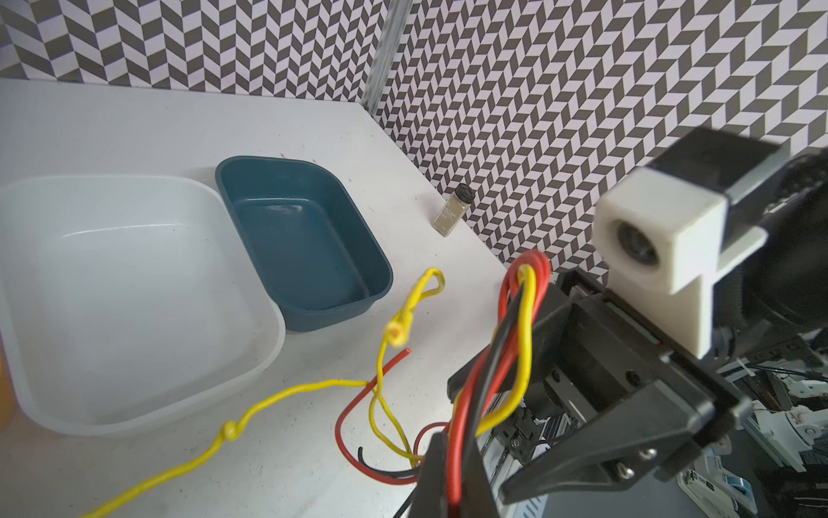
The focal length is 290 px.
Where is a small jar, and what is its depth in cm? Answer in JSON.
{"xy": [461, 198], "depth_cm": 60.9}
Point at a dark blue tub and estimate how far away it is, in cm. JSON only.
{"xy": [320, 263], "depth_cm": 46.1}
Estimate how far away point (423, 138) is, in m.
0.782
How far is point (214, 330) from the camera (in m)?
0.332
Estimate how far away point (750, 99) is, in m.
0.450
